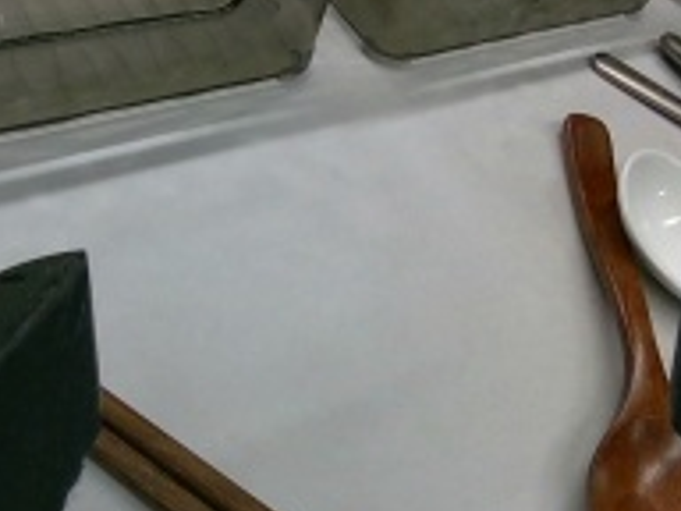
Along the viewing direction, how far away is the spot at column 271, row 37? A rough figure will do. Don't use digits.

twenty-three centimetres

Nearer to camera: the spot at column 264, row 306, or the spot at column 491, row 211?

the spot at column 264, row 306

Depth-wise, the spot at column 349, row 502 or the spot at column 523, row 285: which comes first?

the spot at column 349, row 502

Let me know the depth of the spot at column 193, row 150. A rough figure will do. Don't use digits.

twenty-two centimetres

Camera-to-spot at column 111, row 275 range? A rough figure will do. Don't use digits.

nineteen centimetres

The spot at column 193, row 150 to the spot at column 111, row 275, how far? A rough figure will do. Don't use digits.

five centimetres

